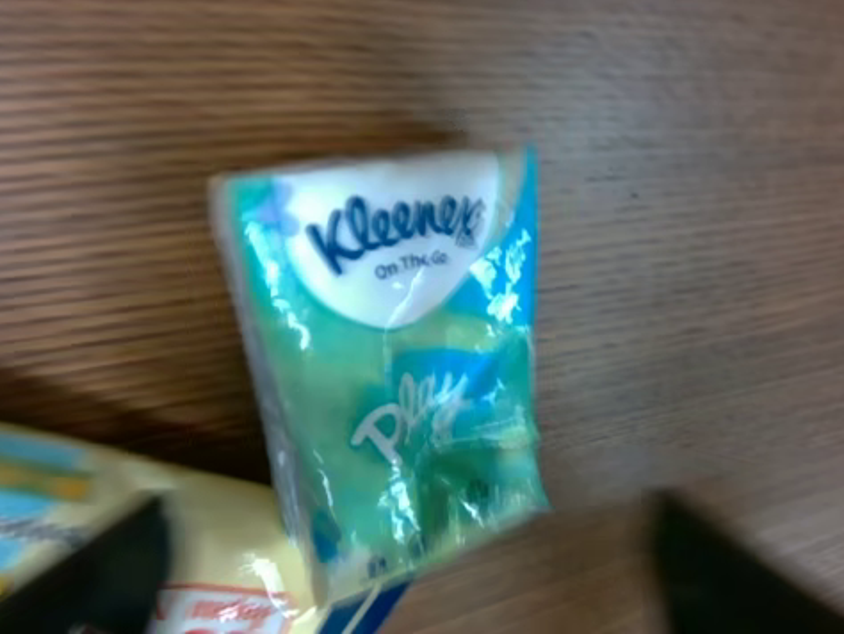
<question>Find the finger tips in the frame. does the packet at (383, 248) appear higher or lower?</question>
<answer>The packet at (383, 248) is higher in the frame.</answer>
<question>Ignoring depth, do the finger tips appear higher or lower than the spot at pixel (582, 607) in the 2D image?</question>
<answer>The finger tips are higher in the 2D image.</answer>
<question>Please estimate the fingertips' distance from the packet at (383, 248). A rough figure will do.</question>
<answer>The gap is 5 cm.</answer>
